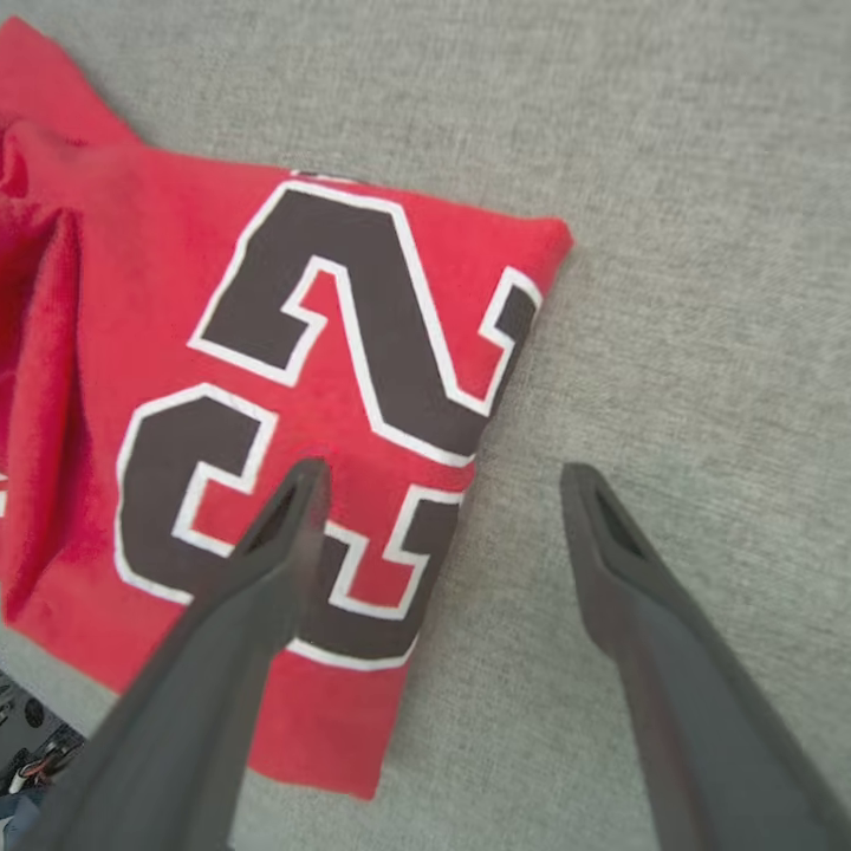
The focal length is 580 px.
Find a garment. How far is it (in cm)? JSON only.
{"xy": [137, 320], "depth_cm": 12.8}
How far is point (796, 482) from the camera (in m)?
0.115
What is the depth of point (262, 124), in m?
0.164
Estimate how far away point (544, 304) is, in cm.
13.3
